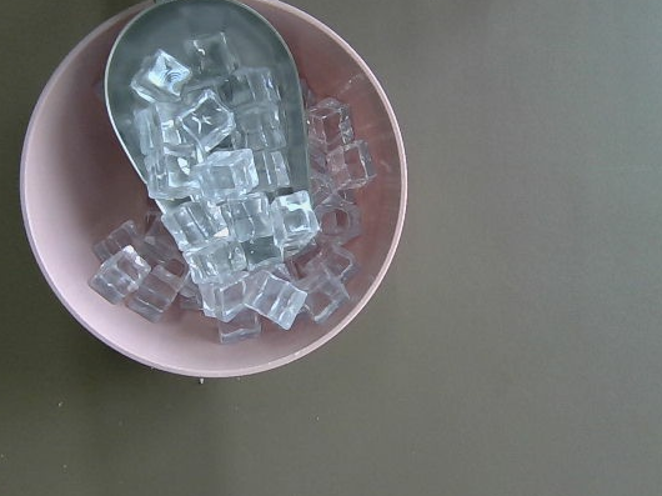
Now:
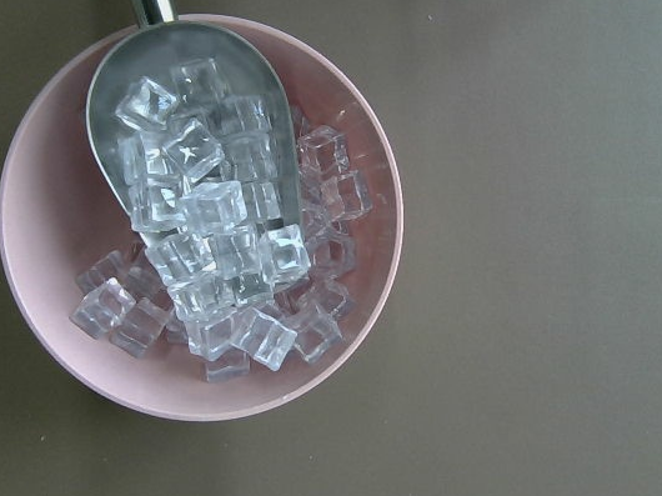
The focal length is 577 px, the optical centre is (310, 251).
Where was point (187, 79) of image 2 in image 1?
[201, 50]
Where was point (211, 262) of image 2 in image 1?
[224, 228]
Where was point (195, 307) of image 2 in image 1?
[210, 271]
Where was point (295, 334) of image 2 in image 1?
[305, 294]
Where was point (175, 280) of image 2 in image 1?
[190, 245]
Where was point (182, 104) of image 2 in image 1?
[196, 75]
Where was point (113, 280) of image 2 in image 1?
[129, 248]
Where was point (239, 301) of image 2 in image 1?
[250, 266]
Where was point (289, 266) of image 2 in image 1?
[299, 230]
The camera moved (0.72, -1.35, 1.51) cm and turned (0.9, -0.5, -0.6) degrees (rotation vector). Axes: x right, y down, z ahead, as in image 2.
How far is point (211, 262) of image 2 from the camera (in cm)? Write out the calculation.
Same point in image 1: (224, 228)
Lens distortion: small
Without the rotation = (224, 228) rotated by (-0.9, 0.5, 0.6) degrees = (229, 236)
Disparity in y = 236 − 262 = -26 px
Pixels from centre = 236 − 251 = -15 px
Depth = (focal length × move down − pixels from centre × move ahead) / disparity = (577 × (-1.35) − (-15) × 1.51) / (-26) = (-778.95 − (-22.65)) / (-26) = -756.3 / (-26) = 29.1 cm
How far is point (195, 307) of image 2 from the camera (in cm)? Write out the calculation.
Same point in image 1: (210, 271)
Lens distortion: small
Without the rotation = (210, 271) rotated by (-0.9, 0.5, 0.6) degrees = (215, 279)
Disparity in y = 279 − 307 = -28 px
Pixels from centre = 279 − 251 = 28 px
Depth = (focal length × move down − pixels from centre × move ahead) / disparity = (577 × (-1.35) − 28 × 1.51) / (-28) = (-778.95 − 42.28) / (-28) = -821.23 / (-28) = 29.3 cm
